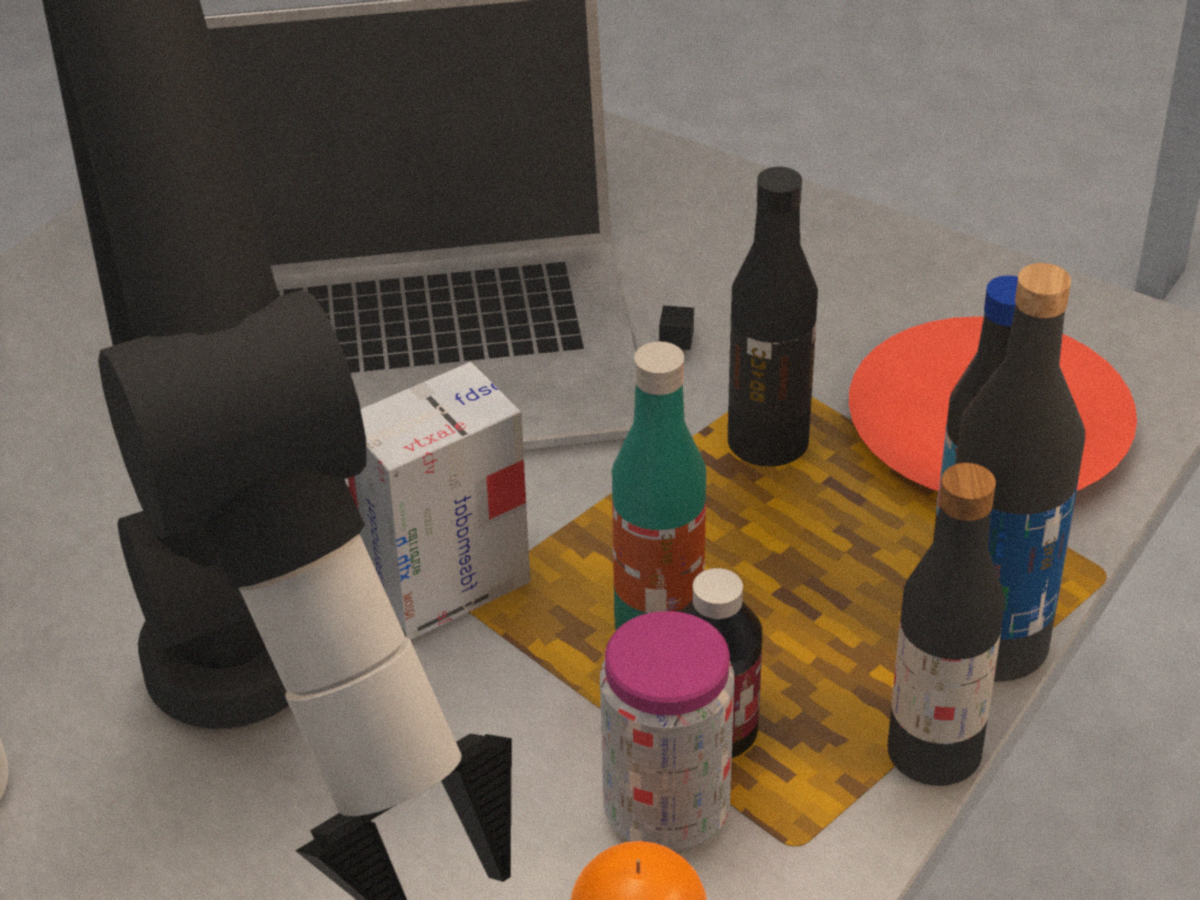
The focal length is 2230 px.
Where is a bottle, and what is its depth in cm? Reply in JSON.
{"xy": [773, 331], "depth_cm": 153.1}
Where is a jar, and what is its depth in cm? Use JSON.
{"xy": [666, 729], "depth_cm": 127.5}
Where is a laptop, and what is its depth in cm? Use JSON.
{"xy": [442, 195], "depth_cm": 176.9}
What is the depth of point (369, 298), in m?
1.752
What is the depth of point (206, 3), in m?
3.549
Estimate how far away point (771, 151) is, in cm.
321.3
